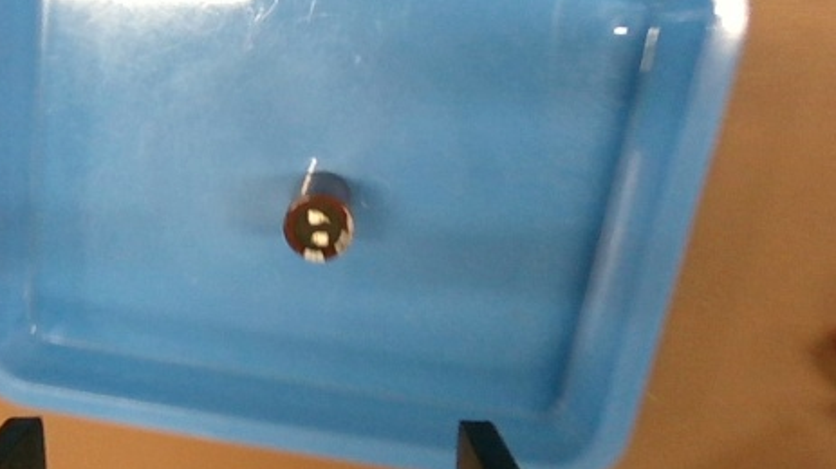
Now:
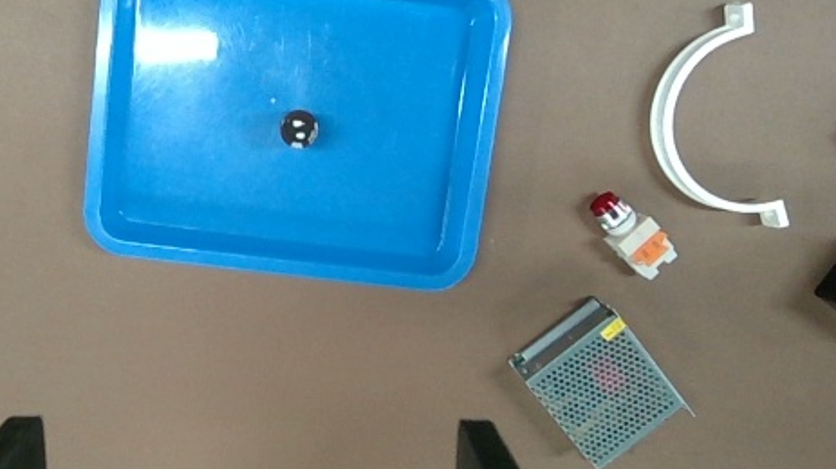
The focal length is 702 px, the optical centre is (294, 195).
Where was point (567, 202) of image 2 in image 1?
[799, 339]
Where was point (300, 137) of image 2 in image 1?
[320, 243]
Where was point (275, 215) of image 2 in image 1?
[282, 341]
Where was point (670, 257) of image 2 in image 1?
out of view
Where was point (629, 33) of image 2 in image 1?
out of view
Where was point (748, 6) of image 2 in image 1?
out of view
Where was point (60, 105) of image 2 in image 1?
out of view
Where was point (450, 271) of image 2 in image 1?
[582, 463]
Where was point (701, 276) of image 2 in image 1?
out of view
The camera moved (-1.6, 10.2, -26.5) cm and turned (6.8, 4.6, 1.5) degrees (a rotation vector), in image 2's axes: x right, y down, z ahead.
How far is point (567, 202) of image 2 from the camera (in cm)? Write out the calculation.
In image 1: (799, 339)
Lens distortion: small
Corrected for the turn = (799, 339) rotated by (-6.8, -4.6, -1.5) degrees = (736, 406)
Disparity in y = 406 - 202 = 204 px
Pixels from centre = 406 - 195 = 211 px
Depth = (focal length * move down - pixels from centre * move ahead) / disparity = (702 * 10.2 - 211 * (-26.5)) / 204 = (7160.4 - (-5591.5)) / 204 = 12751.9 / 204 = 62.5 cm
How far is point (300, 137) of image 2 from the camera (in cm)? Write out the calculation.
In image 1: (320, 243)
Lens distortion: small
Corrected for the turn = (320, 243) rotated by (-6.8, -4.6, -1.5) degrees = (266, 328)
Disparity in y = 328 - 137 = 191 px
Pixels from centre = 328 - 195 = 133 px
Depth = (focal length * move down - pixels from centre * move ahead) / disparity = (702 * 10.2 - 133 * (-26.5)) / 191 = (7160.4 - (-3524.5)) / 191 = 10684.9 / 191 = 55.9 cm
